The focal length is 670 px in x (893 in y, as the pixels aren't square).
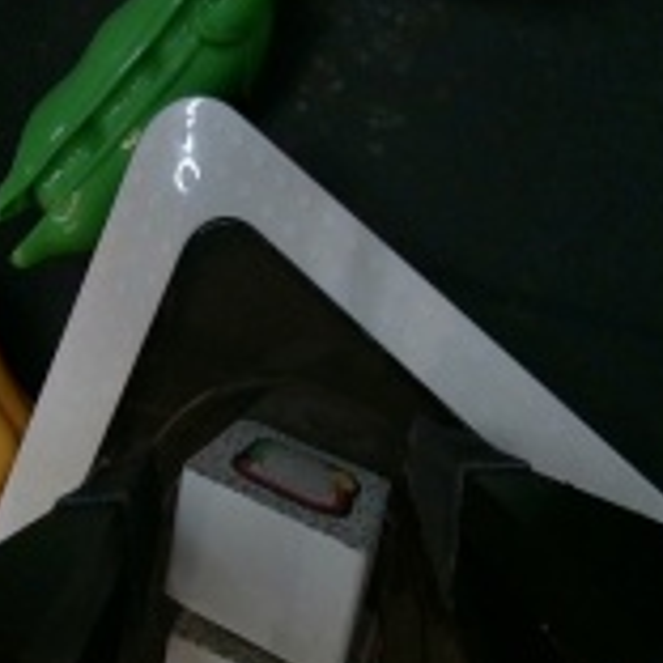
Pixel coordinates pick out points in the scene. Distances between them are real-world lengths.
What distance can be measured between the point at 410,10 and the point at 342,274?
0.064 m

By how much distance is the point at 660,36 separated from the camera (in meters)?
0.177

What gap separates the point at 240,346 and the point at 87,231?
0.053 meters

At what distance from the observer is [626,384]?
7.32 inches

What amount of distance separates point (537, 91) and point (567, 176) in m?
0.018

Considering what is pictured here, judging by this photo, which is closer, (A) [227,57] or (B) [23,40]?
(A) [227,57]

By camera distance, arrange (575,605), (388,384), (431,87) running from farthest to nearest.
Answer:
1. (431,87)
2. (388,384)
3. (575,605)

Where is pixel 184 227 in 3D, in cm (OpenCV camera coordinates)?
(-3.8, -2.0, 17.1)

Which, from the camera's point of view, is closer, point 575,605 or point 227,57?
point 575,605

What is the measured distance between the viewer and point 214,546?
132 mm

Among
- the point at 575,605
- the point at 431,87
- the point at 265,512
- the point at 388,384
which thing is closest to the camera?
the point at 575,605

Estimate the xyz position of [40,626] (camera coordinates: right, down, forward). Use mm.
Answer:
(-35, 27, 75)

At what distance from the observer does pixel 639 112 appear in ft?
0.590

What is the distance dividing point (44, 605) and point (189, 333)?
9.9 centimetres

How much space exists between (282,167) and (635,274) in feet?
0.307

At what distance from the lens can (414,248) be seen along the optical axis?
194mm

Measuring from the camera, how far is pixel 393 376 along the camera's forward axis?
16.4 centimetres

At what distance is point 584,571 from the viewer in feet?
0.287

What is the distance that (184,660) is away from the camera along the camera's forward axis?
0.134 metres

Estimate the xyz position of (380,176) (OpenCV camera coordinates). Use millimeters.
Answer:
(13, -33, 195)

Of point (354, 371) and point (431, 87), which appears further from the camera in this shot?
point (431, 87)

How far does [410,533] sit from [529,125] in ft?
0.283

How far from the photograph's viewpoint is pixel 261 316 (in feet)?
0.558
